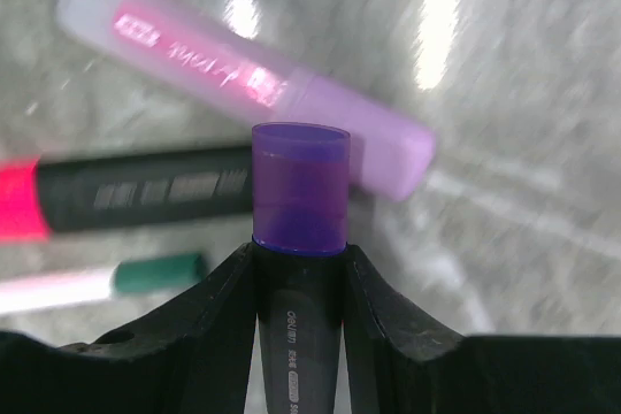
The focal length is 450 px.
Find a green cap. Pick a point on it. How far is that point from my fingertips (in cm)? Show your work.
Where the fingertips would meet: at (299, 254), depth ≈ 14.9 cm
Green cap: at (158, 275), depth ≈ 15.4 cm
Ahead = object depth − fingertip depth = 15.4 − 14.9 = 0.5 cm
Right of the fingertips ≈ -4.9 cm
Down from the fingertips ≈ 0.8 cm
Straight-line distance = √(ahead² + right² + down²) = √(0.5² + (-4.9)² + 0.8²) = 5.0 cm
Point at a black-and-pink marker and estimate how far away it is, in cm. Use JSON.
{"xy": [112, 196], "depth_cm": 14.2}
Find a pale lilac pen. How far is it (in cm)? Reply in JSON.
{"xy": [238, 85], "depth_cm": 12.8}
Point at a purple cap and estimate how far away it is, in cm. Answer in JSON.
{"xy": [300, 200], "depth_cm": 11.6}
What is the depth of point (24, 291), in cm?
16.4
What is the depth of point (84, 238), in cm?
16.3
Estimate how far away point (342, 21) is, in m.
0.136
